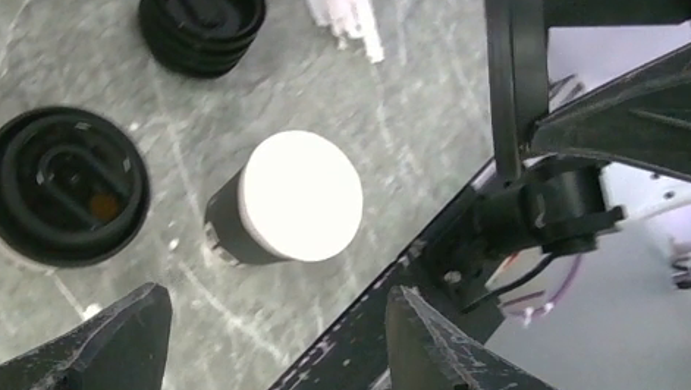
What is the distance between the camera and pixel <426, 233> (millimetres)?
The depth is 623 mm.
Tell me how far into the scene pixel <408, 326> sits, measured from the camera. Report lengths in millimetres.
Around 116 mm.
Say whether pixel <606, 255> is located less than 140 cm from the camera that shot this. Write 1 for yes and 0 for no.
1
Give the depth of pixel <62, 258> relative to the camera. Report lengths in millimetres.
That's 316 mm.
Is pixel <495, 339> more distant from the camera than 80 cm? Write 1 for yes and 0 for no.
0
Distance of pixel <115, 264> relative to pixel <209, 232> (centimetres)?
About 7.3 cm apart.
